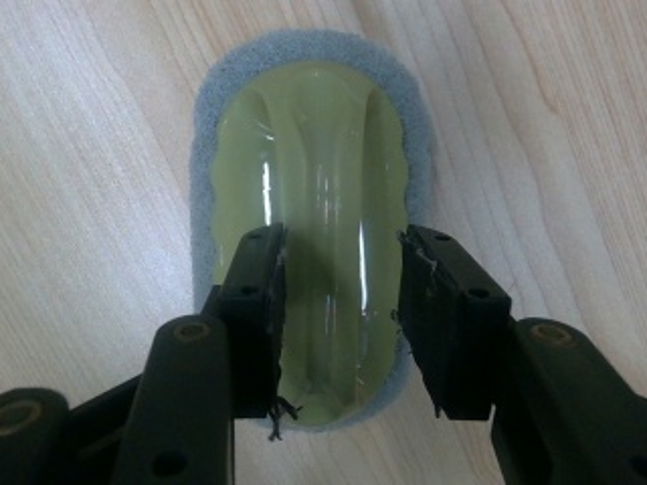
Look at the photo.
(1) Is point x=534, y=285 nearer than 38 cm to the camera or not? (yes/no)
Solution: yes
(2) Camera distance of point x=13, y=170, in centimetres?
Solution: 15.5 cm
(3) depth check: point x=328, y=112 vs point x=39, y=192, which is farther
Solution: point x=39, y=192
